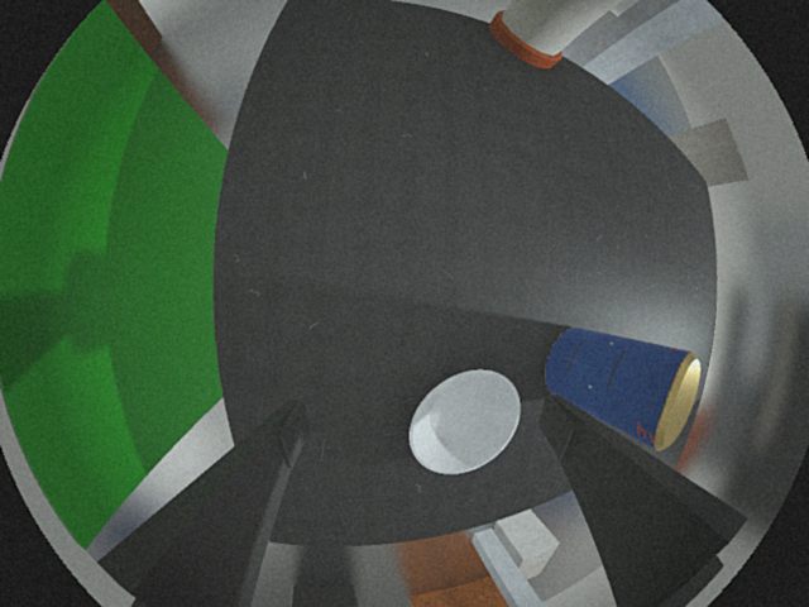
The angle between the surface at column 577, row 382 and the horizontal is 90 degrees.
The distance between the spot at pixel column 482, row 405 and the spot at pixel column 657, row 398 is 129 mm.
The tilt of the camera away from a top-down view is 12 degrees.
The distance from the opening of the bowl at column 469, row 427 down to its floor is 20 mm.
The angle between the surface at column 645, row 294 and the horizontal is 0 degrees.
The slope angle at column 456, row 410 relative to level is 0 degrees.
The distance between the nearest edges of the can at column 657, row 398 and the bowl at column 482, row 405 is 40 mm.
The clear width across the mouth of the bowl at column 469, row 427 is 80 mm.
